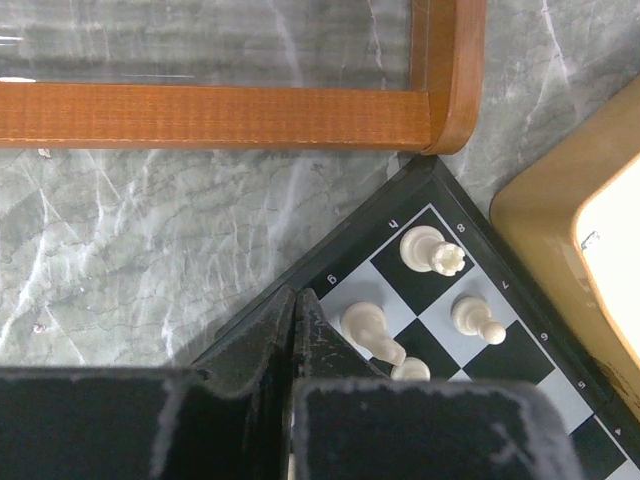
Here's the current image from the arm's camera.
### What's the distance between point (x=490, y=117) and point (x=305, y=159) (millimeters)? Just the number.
81

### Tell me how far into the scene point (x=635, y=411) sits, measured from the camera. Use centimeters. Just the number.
19.5

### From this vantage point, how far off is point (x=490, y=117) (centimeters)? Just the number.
18.3

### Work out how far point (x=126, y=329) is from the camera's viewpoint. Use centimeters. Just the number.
17.5

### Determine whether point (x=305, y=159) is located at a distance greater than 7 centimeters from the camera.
yes

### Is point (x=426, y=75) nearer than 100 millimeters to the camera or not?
no

